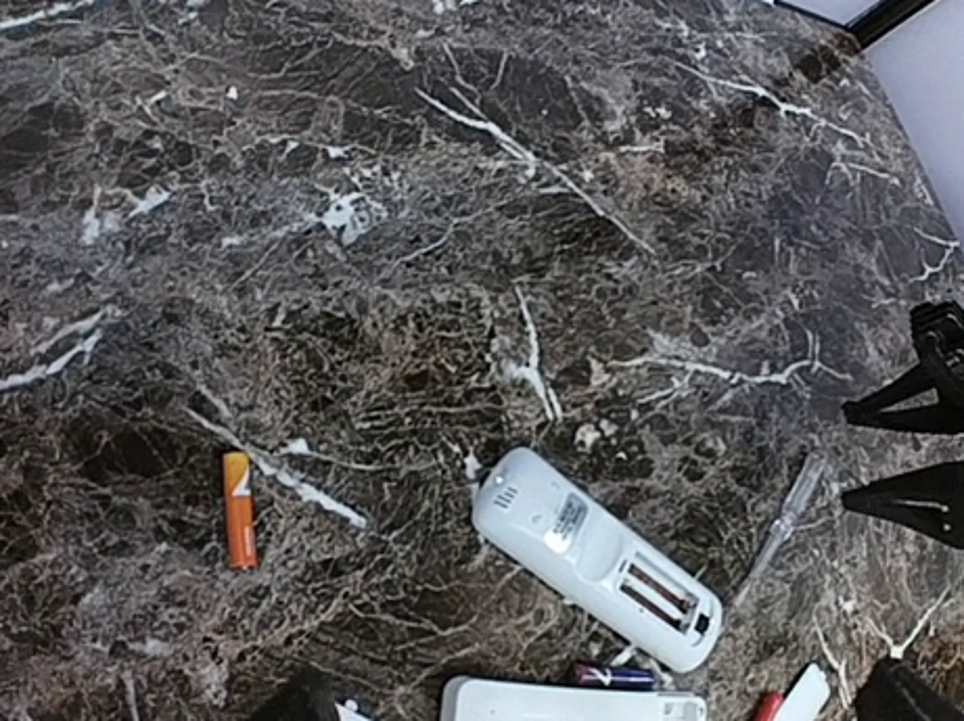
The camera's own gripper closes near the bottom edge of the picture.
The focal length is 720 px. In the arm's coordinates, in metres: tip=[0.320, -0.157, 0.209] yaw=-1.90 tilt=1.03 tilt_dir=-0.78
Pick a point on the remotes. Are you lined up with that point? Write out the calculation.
Remotes: at (599, 559)
Spot straight below the gripper: (295, 669)
Gap right in the image ≈ 0.125 m
Gap up in the image ≈ 0.055 m
Image right, in the arm's axes = (cos(yaw), sin(yaw)) = (cos(-1.90), sin(-1.90)) = (-0.323, -0.946)
Image up, in the arm's axes = (-sin(yaw), cos(yaw)) = (0.946, -0.323)
Move = gap right × image right + gap up × image up = 0.125 × (-0.323, -0.946) + 0.055 × (0.946, -0.323) = (0.012, -0.136) m
Target = tip + move = (0.320, -0.157) + (0.012, -0.136) = (0.332, -0.293) m
Distance to move = √(0.012² + (-0.136)²) = 0.137 m
Lined up (within 0.02 m)? 0.137 ≥ 0.02, so no
